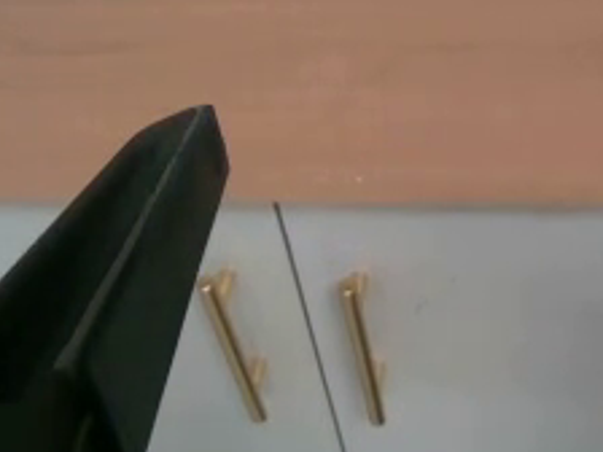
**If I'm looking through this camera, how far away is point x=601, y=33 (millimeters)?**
Somewhere near 504 mm.

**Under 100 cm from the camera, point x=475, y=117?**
Yes.

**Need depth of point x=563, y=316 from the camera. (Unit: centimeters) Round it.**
52 cm or so.

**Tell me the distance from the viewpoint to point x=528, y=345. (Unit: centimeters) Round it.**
The camera is 56 cm from point x=528, y=345.

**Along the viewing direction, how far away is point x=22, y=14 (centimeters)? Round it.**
Point x=22, y=14 sits about 60 cm away.

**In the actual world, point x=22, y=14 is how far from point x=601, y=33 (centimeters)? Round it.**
Estimated: 37 cm.

